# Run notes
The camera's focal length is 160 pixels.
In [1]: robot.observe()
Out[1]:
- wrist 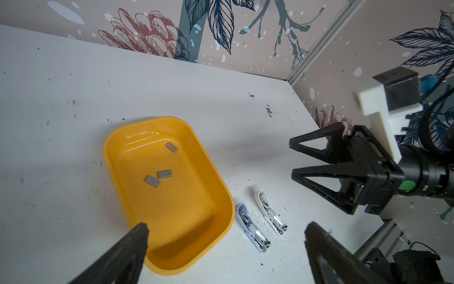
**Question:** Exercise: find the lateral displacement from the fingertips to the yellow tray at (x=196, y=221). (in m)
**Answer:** 0.056m left

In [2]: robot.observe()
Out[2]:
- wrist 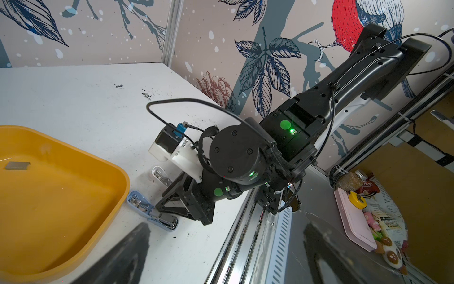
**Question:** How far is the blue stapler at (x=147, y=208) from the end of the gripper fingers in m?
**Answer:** 0.278m

